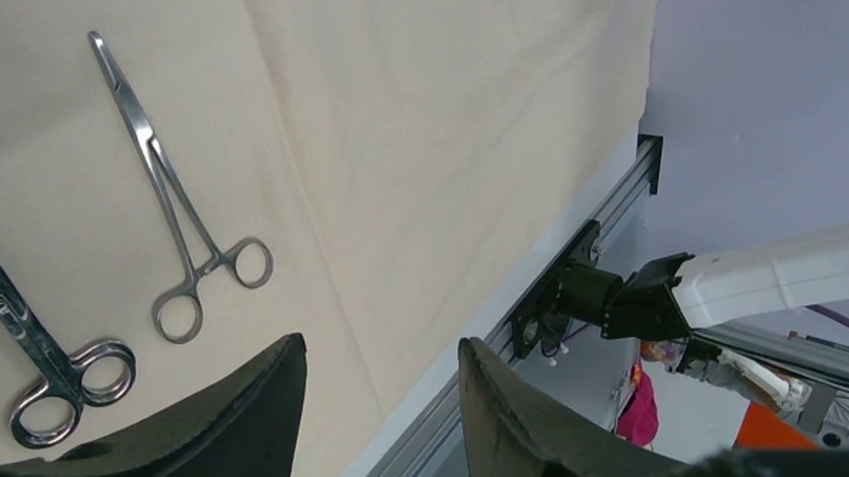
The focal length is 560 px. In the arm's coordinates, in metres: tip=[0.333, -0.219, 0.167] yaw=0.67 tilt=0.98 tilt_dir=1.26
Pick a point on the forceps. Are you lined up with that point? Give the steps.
Forceps: pixel (177, 204)
Spot straight below the gripper: (121, 234)
Offset right in the image: about 0.028 m
Offset up in the image: about 0.007 m
Image right, in the arm's axes = (cos(yaw), sin(yaw)) = (cos(0.67), sin(0.67)) = (0.784, 0.621)
Image up, in the arm's axes = (-sin(yaw), cos(yaw)) = (-0.621, 0.784)
Move = offset right * image right + offset up * image up = 0.028 * (0.784, 0.621) + 0.007 * (-0.621, 0.784) = (0.018, 0.023) m
Goal = tip + move = (0.333, -0.219) + (0.018, 0.023) = (0.351, -0.196) m
Distance to move = sqrt(0.018^2 + 0.023^2) = 0.029 m
Lined up (within 0.02 m)? 0.029 >= 0.02, so no
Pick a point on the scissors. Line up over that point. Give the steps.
Scissors: pixel (39, 360)
Spot straight below the gripper: (121, 234)
Offset right in the image: about -0.043 m
Offset up in the image: about -0.041 m
Image right, in the arm's axes = (cos(yaw), sin(yaw)) = (cos(0.67), sin(0.67)) = (0.784, 0.621)
Image up, in the arm's axes = (-sin(yaw), cos(yaw)) = (-0.621, 0.784)
Move = offset right * image right + offset up * image up = -0.043 * (0.784, 0.621) + (-0.041) * (-0.621, 0.784) = (-0.008, -0.059) m
Goal = tip + move = (0.333, -0.219) + (-0.008, -0.059) = (0.325, -0.278) m
Distance to move = sqrt((-0.008)^2 + (-0.059)^2) = 0.060 m
Lined up already (within 0.02 m)? 0.060 >= 0.02, so no
